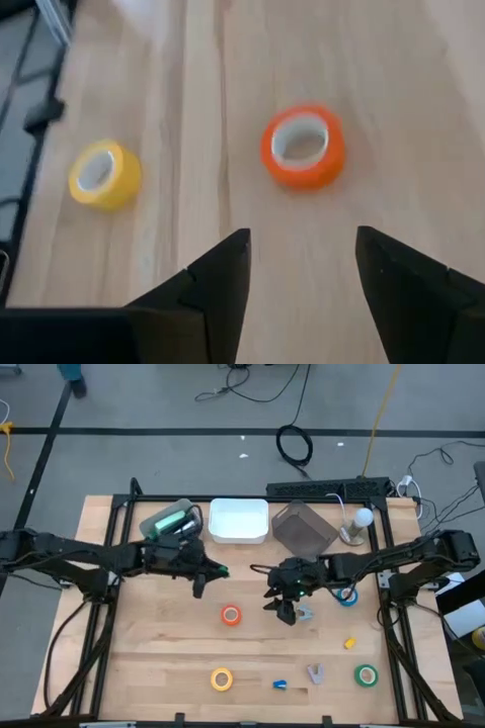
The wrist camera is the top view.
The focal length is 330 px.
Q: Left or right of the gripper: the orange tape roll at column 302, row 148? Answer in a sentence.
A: The side of the gripper that the orange tape roll at column 302, row 148 is on is the right.
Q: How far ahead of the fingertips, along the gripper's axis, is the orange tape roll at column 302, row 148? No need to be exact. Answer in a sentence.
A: Depth-wise, along the approach, the orange tape roll at column 302, row 148 lies in front of the fingers by 6 inches.
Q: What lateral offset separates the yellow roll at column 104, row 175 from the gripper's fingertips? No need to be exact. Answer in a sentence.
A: In the left-right direction, the yellow roll at column 104, row 175 is displaced from the claw by 6 inches to the left.
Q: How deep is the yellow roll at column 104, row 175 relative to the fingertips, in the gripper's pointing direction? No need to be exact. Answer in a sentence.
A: The approach-axis offset between the TCP and the yellow roll at column 104, row 175 is 7 inches.
